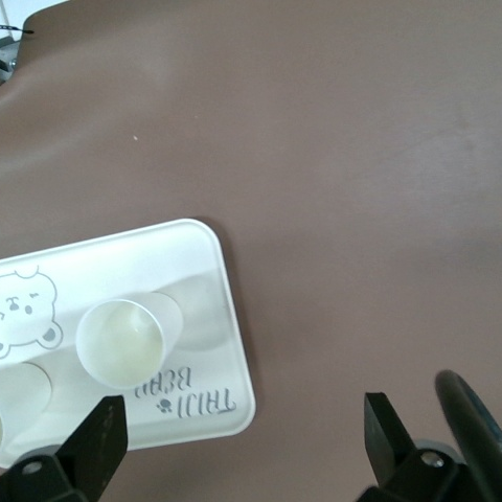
Where, left or right, would the cup be in a left-right mirrored copy of the picture? right
From the middle of the image, which direction, right or left, should a sideways sweep go so that it reaches the border having never met the cup? right
